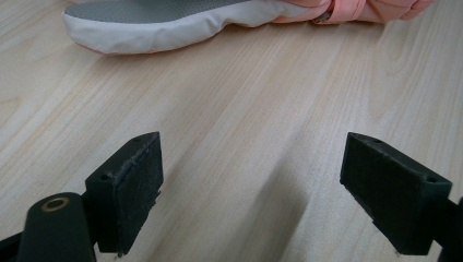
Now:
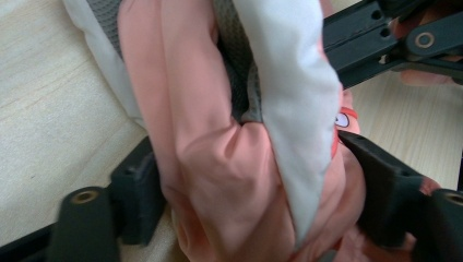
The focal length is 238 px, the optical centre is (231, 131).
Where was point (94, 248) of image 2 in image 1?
on the gripper
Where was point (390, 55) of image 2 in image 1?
out of view
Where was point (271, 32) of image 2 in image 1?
out of view
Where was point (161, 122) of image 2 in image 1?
out of view
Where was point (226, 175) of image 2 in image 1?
out of view
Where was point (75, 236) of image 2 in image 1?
on the gripper
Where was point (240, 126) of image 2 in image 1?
out of view
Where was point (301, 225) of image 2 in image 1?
out of view
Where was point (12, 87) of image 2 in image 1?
out of view
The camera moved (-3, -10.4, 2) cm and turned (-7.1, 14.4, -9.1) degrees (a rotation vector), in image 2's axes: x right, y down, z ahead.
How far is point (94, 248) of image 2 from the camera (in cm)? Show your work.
Same point in image 1: it moves with the camera, so can't triangulate
Depth by eye ≈ 4.7 cm
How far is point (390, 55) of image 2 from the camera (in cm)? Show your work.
Same point in image 1: out of view, so can't triangulate
Depth by eye ≈ 8.5 cm
